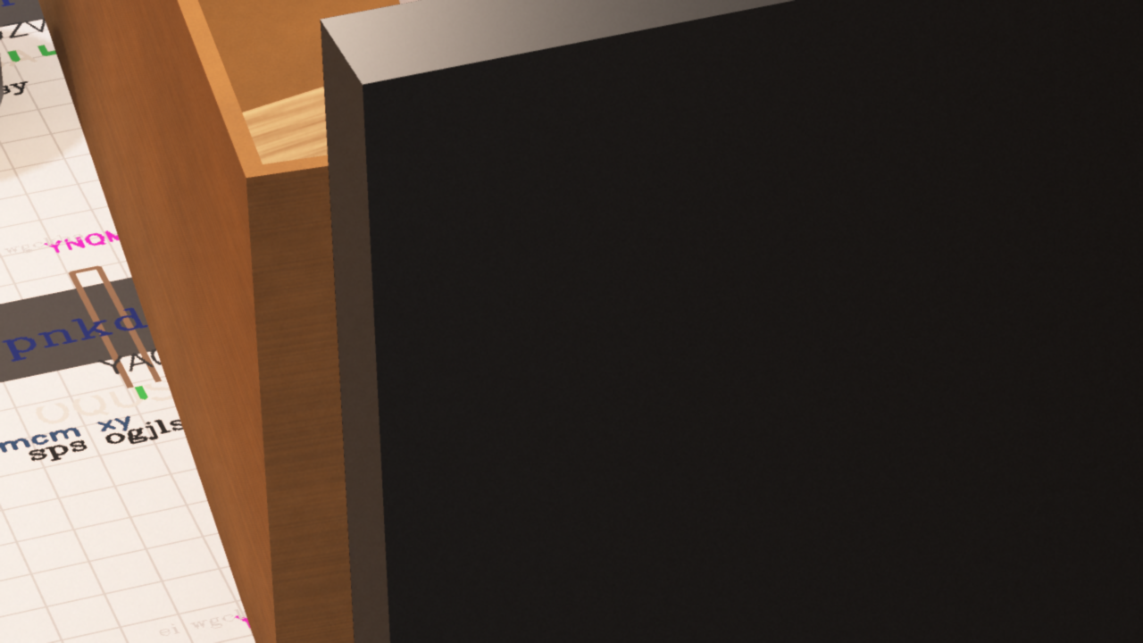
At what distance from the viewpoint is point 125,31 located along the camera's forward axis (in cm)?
144.2

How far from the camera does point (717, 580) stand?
2.510 ft

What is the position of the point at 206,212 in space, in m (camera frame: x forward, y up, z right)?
(1.325, 0.029, -0.097)

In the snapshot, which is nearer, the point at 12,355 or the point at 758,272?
the point at 758,272

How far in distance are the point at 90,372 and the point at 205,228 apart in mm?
157

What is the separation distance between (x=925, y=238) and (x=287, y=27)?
3.003ft

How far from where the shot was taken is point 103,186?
5.122 feet

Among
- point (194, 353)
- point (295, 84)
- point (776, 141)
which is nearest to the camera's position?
point (776, 141)

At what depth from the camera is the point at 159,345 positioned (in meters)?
1.477

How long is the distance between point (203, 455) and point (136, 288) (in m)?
0.115

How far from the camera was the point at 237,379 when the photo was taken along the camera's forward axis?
1.314 m

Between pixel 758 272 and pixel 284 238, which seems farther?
pixel 284 238

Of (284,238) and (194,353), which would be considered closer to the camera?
(284,238)

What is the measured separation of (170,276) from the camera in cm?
142.6

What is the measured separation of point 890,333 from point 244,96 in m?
0.871

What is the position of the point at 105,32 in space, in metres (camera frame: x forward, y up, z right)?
(1.490, 0.087, -0.140)

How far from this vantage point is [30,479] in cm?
143.1

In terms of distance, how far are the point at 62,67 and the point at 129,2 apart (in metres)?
0.211

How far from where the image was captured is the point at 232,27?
1645 millimetres

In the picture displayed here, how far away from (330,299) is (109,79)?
0.840ft

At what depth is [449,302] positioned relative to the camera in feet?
2.365

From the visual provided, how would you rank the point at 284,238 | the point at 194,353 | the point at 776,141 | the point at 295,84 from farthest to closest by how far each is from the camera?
the point at 295,84 → the point at 194,353 → the point at 284,238 → the point at 776,141

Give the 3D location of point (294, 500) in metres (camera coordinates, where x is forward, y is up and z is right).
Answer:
(1.296, -0.047, -0.072)
